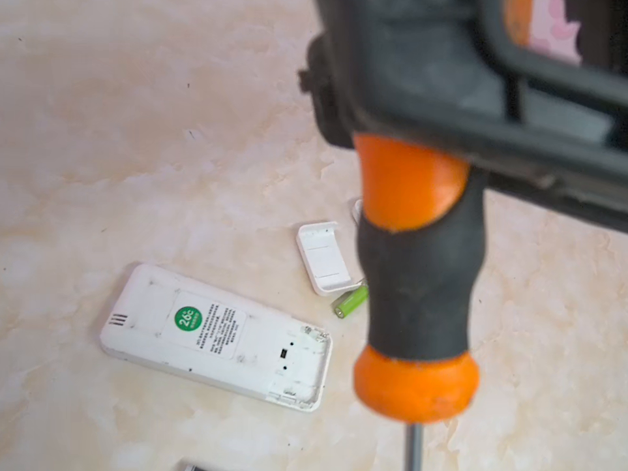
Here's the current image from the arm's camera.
From the camera's viewpoint, the farther of the surface at [228, 102] and the surface at [77, 336] is the surface at [228, 102].
Looking through the camera, the surface at [0, 385] is about 0.254 meters away.
As far as I can tell, the surface at [162, 307] is 0.278 meters from the camera.
Between the surface at [195, 195] and the surface at [284, 468], the lens is nearest to the surface at [284, 468].
